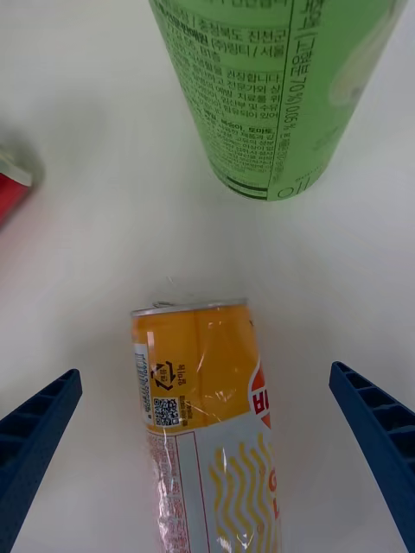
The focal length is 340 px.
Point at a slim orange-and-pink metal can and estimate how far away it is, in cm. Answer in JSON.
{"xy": [207, 415], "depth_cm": 12.5}
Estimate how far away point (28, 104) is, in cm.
20.3
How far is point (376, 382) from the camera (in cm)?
16.2
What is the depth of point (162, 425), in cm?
12.4
